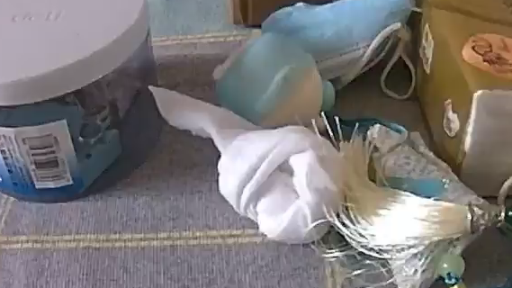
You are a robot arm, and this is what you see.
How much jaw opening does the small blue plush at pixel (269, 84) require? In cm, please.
The small blue plush at pixel (269, 84): about 4.5 centimetres.

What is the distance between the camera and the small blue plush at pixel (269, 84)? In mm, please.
It's about 285 millimetres away.

